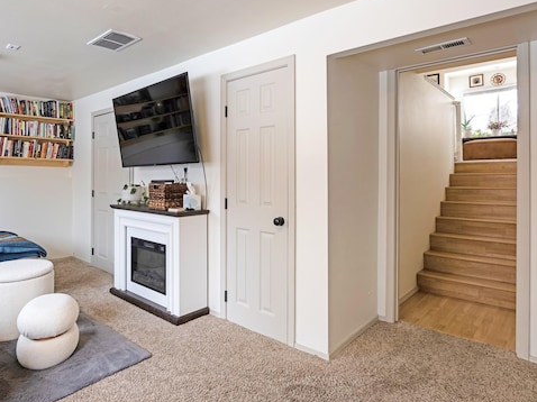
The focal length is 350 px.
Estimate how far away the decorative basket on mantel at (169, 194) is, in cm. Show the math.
Opposite edges: (148, 189), (187, 189)
Actual span: about 35.4 cm
Span in the image = 187 - 148 = 39 px
Distance = focal length * actual span / span in the image = 350 * 35.4 / 39 = 317.7 cm
